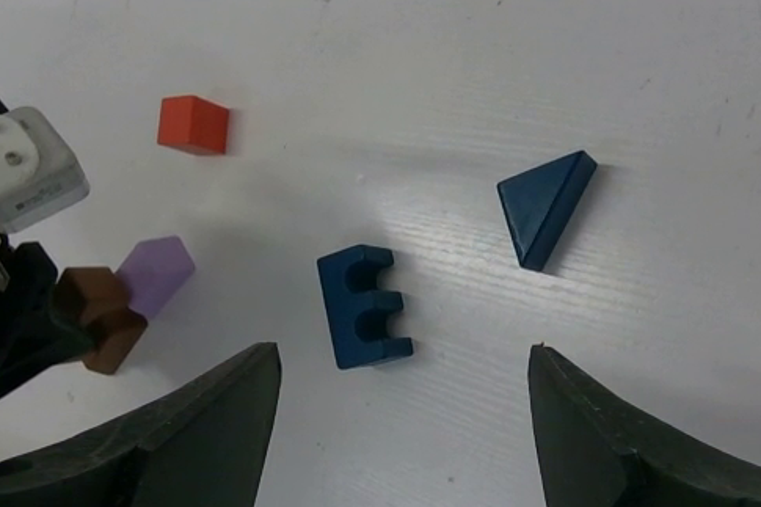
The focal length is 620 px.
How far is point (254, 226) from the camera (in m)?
0.38
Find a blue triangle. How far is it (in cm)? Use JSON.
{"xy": [542, 196], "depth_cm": 26.7}
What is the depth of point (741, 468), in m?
0.08
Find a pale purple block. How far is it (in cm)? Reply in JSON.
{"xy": [157, 267], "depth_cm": 38.5}
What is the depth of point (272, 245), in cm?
37.1
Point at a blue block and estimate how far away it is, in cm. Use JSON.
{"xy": [360, 308], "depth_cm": 30.6}
